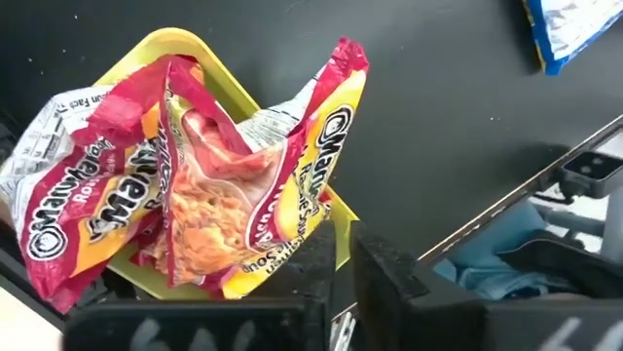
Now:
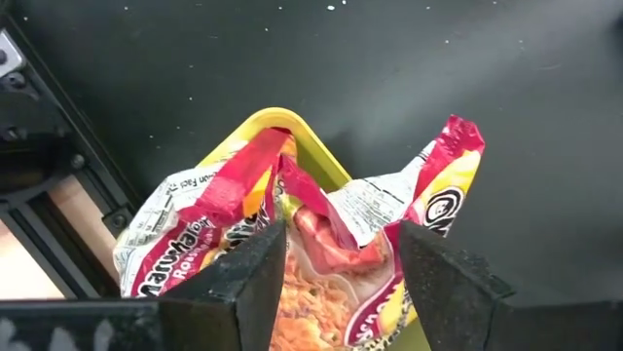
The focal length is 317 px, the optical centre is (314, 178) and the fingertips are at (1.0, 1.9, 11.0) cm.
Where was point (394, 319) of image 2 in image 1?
[293, 225]
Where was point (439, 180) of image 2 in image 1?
[332, 99]
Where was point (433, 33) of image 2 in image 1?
out of view
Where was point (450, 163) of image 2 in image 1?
[340, 82]
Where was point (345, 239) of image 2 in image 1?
[237, 146]
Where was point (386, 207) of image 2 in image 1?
[284, 125]
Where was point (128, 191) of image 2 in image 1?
[8, 123]
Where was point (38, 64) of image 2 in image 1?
out of view
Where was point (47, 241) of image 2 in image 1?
out of view
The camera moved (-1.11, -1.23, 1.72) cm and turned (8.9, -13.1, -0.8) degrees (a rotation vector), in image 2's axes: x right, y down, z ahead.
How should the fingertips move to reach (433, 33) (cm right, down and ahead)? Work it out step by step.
Same point in image 1: out of view, so can't triangulate
Depth: about 23.5 cm
Right of the camera: about 9.0 cm
Down from the camera: about -10.8 cm
From the fingertips = (right, down, depth) - fingertips = (9.0, -10.8, 23.5) - (1.0, 1.9, 11.0) = (8.0, -12.7, 12.5) cm
Between the fingers? no
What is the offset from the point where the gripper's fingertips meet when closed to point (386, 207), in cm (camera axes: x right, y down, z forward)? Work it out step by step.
Same point in image 1: (284, 125)
Lens distortion: small
Corrected for the turn = (284, 125) rotated by (-8.9, 13.1, 0.8) degrees = (357, 175)
Disparity in y = 175 - 207 = -32 px
Pixels from centre = 175 - 178 = -3 px
Depth = (focal length * move down - pixels from centre * move ahead) / disparity = (317 * (-1.23) - (-3) * 1.72) / (-32) = (-389.91 - (-5.16)) / (-32) = -384.75 / (-32) = 12.0 cm
Right of the camera = (x - centre x) * depth / focal length = (386 - 314) * 12.0 / 317 = 2.7 cm
Down from the camera = (y - centre y) * depth / focal length = (207 - 178) * 12.0 / 317 = 1.1 cm
From the fingertips = (right, down, depth) - fingertips = (2.7, 1.1, 12.0) - (1.0, 1.9, 11.0) = (1.7, -0.8, 1.0) cm
Between the fingers? maybe
